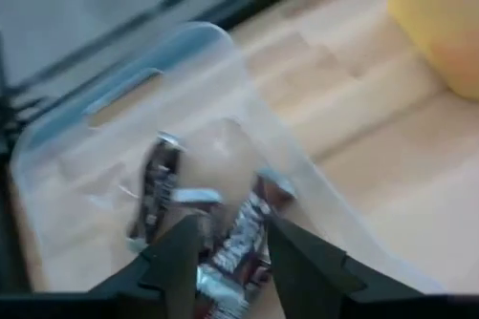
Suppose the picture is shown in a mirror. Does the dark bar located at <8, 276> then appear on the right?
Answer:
yes
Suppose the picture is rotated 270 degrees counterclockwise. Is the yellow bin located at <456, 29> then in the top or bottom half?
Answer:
bottom
